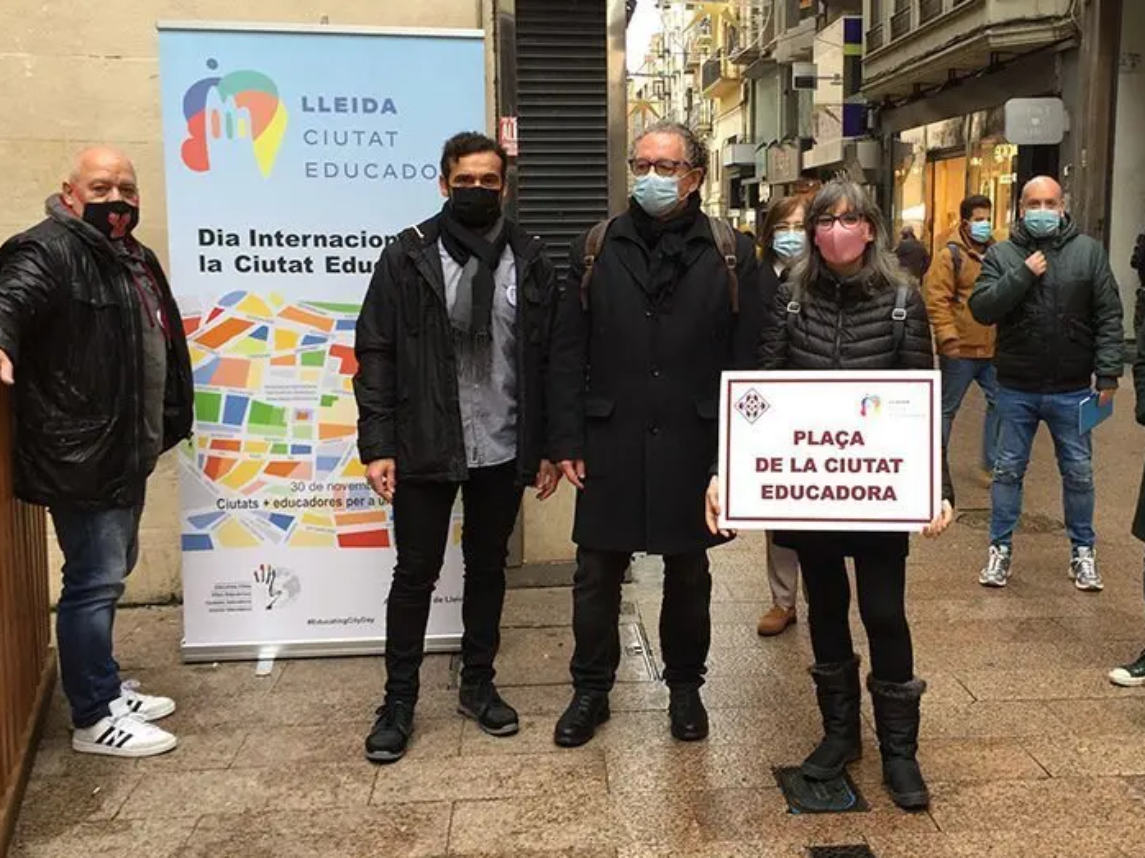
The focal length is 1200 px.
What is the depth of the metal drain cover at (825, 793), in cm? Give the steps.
Edges: (772, 771), (867, 808)
Real size ≈ 31.6 cm
Size in pixels = √((867 − 772)² + (808 − 771)²) = 102 px
Distance = focal length × real size / size in pixels = 1200 × 31.6 / 102 = 371.8 cm
